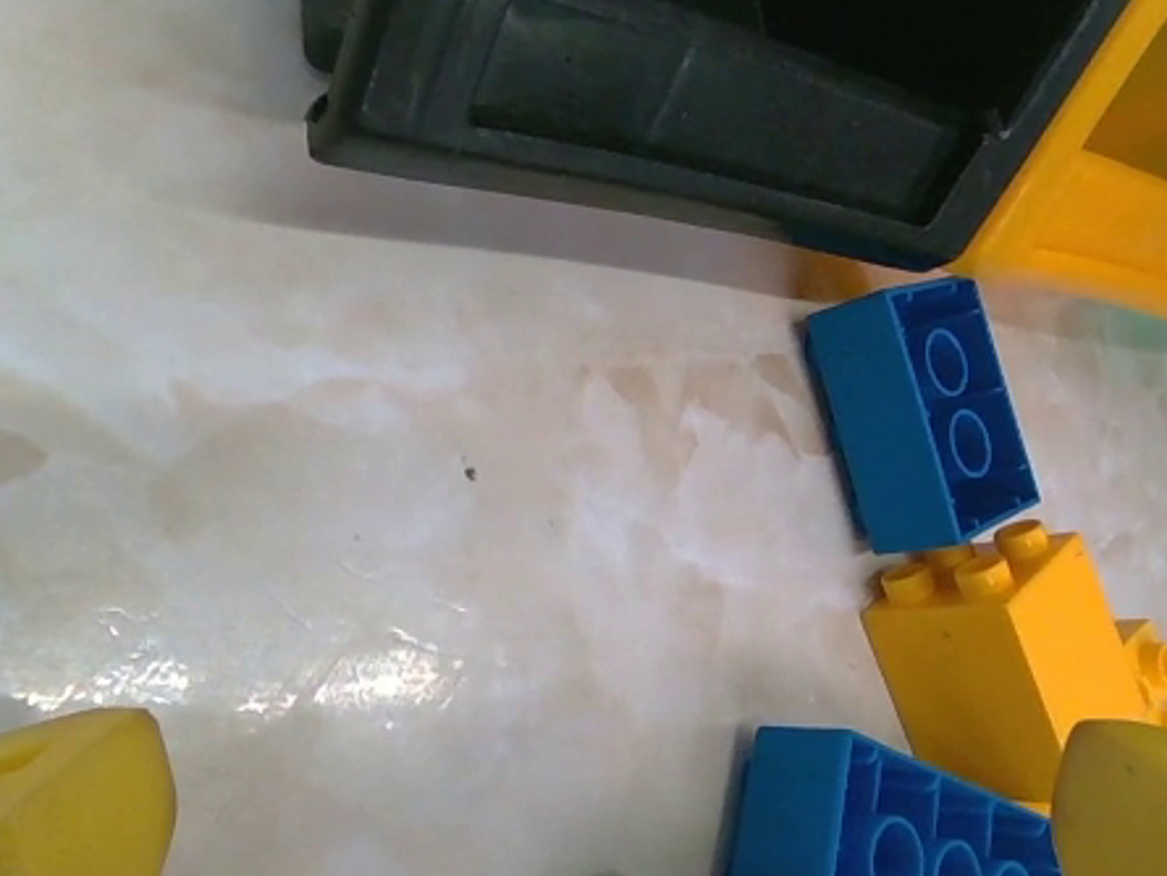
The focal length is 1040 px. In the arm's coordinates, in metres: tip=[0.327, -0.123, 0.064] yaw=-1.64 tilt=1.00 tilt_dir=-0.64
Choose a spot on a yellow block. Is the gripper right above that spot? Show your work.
Yellow block: at (1016, 633)
Going straight down, the gripper lands at: (357, 758)
Gap right in the image: about 0.105 m
Gap up in the image: about 0.020 m
Image right, in the arm's axes = (cos(yaw), sin(yaw)) = (cos(-1.64), sin(-1.64)) = (-0.069, -0.998)
Image up, in the arm's axes = (-sin(yaw), cos(yaw)) = (0.998, -0.069)
Move = gap right * image right + gap up * image up = 0.105 * (-0.069, -0.998) + 0.020 * (0.998, -0.069) = (0.013, -0.106) m
New position = tip + move = (0.327, -0.123) + (0.013, -0.106) = (0.340, -0.229) m
Distance to move = sqrt(0.013^2 + (-0.106)^2) = 0.107 m
Lined up (within 0.02 m)? 0.107 >= 0.02, so no
